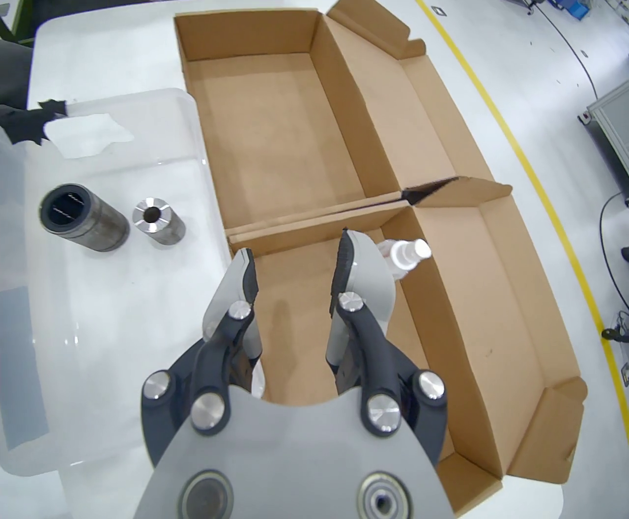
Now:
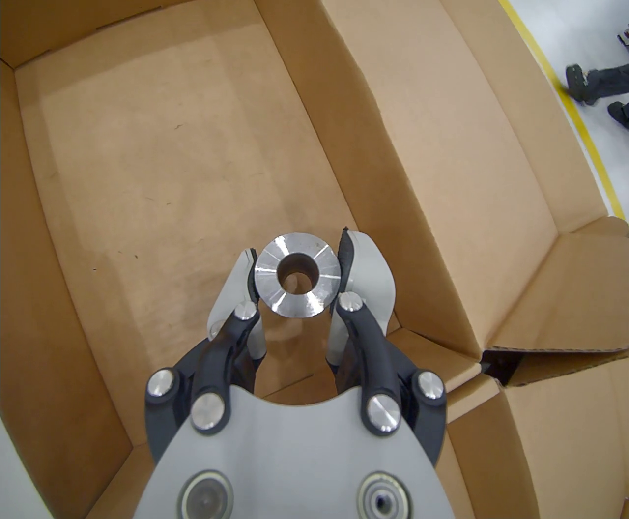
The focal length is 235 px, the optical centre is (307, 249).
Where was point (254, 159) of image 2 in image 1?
[306, 126]
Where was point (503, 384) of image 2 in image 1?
[412, 205]
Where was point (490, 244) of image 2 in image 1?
[409, 160]
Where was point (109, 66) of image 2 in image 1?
[240, 74]
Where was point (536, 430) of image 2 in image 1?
[432, 234]
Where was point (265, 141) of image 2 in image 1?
[312, 119]
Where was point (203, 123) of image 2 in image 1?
[284, 107]
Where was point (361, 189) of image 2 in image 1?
[356, 140]
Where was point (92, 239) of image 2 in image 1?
[225, 145]
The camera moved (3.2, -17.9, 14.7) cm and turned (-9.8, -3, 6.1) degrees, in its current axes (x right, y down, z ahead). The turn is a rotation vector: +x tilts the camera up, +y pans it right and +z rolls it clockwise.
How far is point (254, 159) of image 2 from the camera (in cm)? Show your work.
Same point in image 1: (306, 126)
Lens distortion: small
With the camera's turn undone = (306, 126) rotated by (9.8, 3, -6.1) degrees = (302, 70)
Disparity in y = 70 - 159 = -89 px
Pixels from centre = 70 - 249 = -179 px
Depth = (focal length · move down - pixels from centre · move ahead) / disparity = (235 · (-17.9) - (-179) · 14.7) / (-89) = (-4206.5 - (-2631.3)) / (-89) = -1575.2 / (-89) = 17.7 cm
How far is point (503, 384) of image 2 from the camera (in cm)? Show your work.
Same point in image 1: (412, 205)
Lens distortion: too large to triangulate
Estimated depth ≈ 10.9 cm
